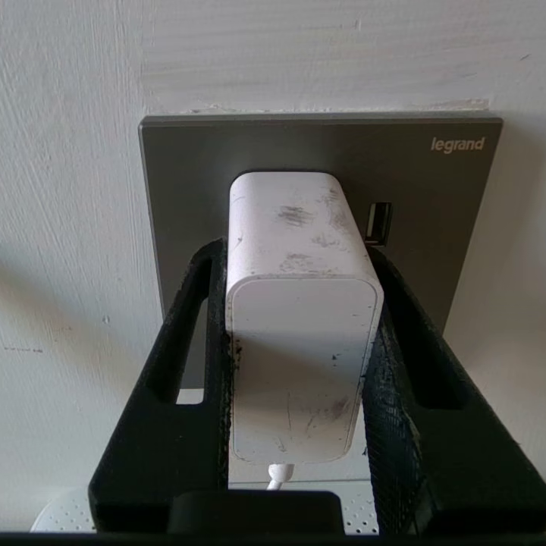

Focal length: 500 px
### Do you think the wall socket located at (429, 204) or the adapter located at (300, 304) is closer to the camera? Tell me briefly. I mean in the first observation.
The adapter is closer to the camera.

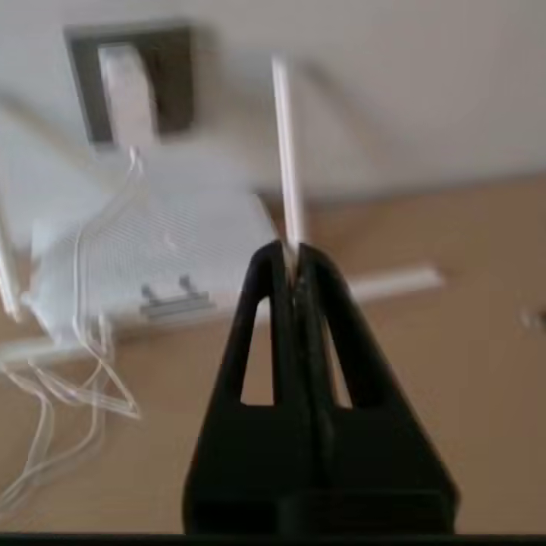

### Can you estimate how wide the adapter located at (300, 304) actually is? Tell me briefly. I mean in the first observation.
I'd estimate 2.9 cm.

